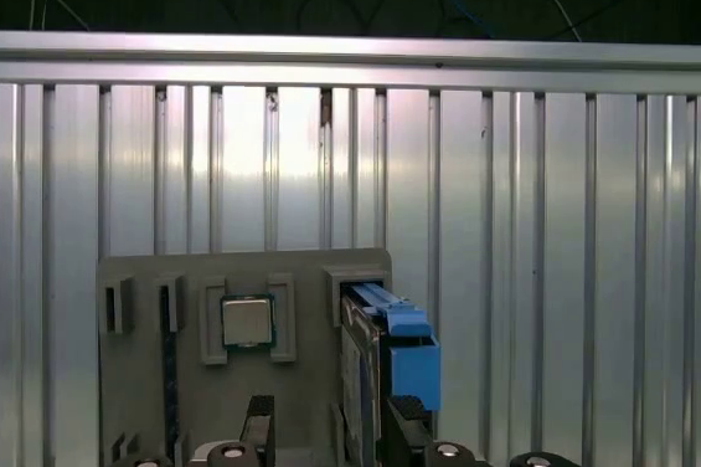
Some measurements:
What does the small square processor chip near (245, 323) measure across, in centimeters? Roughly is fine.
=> 4 centimeters.
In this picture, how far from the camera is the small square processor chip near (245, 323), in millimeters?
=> 336 millimeters.
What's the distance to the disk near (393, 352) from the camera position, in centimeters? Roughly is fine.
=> 20 centimeters.
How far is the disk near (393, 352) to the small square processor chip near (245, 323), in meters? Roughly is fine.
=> 0.16 meters.
